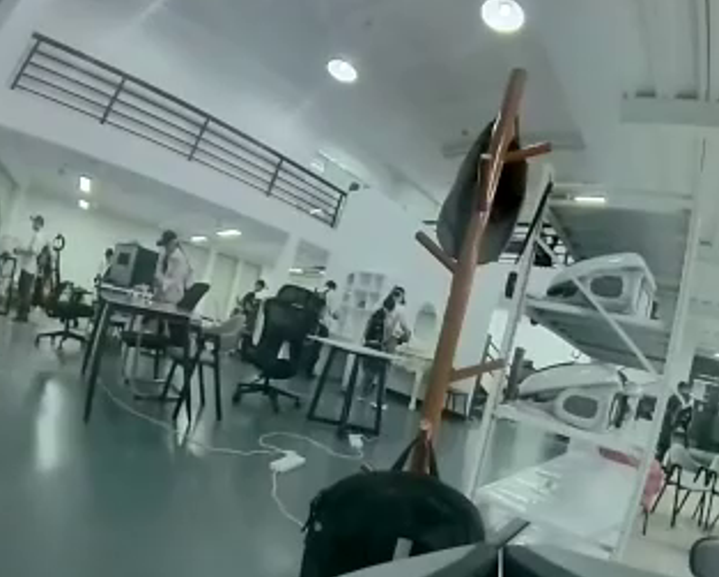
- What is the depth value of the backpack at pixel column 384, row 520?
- roughly 44.0 cm
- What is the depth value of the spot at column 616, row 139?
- roughly 181.6 cm
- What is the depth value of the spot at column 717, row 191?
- roughly 178.3 cm
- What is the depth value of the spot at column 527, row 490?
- roughly 120.3 cm
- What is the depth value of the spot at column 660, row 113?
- roughly 145.6 cm
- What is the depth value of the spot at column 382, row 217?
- roughly 655.9 cm
